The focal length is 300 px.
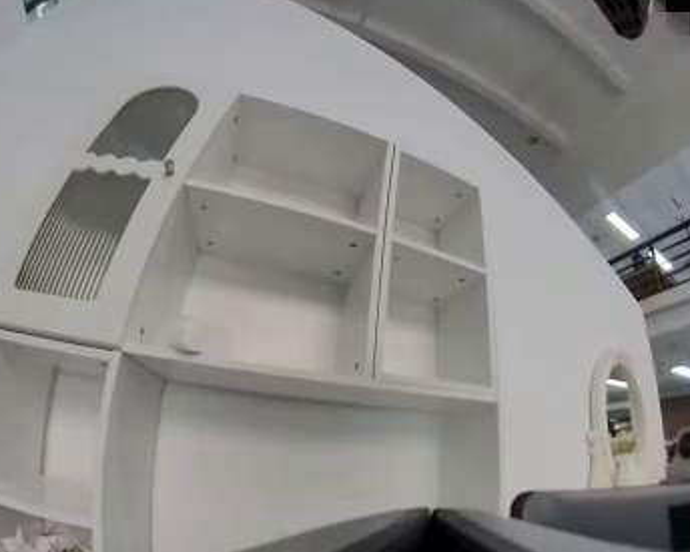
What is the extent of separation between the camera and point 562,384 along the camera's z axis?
0.931 meters

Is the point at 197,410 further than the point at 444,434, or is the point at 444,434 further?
the point at 444,434

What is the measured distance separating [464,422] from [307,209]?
0.598m

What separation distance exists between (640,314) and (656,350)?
3293 mm

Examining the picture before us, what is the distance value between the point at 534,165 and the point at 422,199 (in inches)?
194.38

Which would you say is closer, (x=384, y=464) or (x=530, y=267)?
(x=384, y=464)

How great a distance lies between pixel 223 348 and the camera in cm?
48.7

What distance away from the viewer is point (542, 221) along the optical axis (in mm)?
1405

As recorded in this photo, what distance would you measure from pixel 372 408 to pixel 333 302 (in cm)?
30.1

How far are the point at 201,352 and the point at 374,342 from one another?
287mm

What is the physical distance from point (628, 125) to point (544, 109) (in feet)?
4.634

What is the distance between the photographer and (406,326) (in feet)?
2.779

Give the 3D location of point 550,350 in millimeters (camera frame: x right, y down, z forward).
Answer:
(806, 264, 988)

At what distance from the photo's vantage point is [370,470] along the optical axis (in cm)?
62.8

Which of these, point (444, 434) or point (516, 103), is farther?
point (516, 103)

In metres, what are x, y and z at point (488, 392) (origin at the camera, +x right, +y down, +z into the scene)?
(0.298, 0.239, 0.551)

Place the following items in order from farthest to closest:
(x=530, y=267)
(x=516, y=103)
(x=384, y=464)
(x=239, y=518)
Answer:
(x=516, y=103) > (x=530, y=267) > (x=384, y=464) > (x=239, y=518)

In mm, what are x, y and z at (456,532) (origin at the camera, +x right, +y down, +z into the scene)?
(32, 81, 69)

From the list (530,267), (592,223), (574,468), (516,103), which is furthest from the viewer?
(592,223)

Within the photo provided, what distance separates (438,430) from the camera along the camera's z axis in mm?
716

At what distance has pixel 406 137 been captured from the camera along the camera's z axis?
4.200 ft

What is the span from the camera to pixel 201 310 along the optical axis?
2.388 feet

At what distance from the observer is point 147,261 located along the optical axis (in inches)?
19.53
